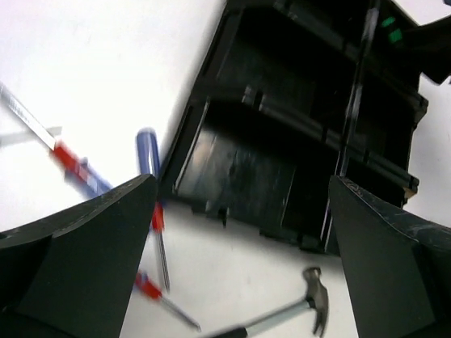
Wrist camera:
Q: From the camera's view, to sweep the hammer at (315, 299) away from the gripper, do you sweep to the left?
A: No.
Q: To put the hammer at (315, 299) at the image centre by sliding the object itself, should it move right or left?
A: Left.
